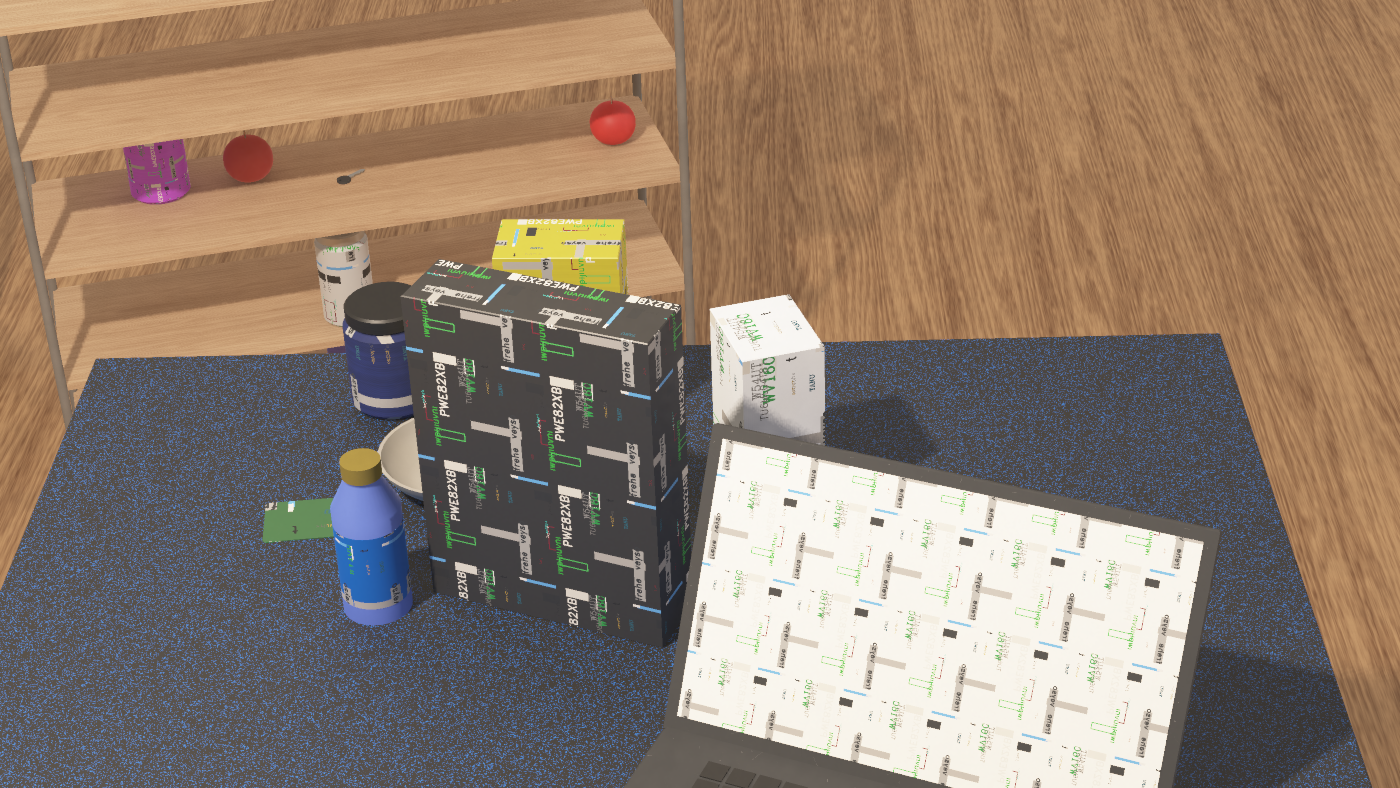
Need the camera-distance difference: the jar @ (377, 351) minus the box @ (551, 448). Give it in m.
0.29 metres.
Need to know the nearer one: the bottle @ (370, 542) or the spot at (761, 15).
The bottle @ (370, 542).
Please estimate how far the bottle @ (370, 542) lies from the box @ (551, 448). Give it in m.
0.16 metres.
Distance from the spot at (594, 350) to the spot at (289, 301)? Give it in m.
1.71 metres.
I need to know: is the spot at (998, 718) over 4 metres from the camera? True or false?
False.
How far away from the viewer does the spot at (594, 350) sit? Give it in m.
1.67 metres.
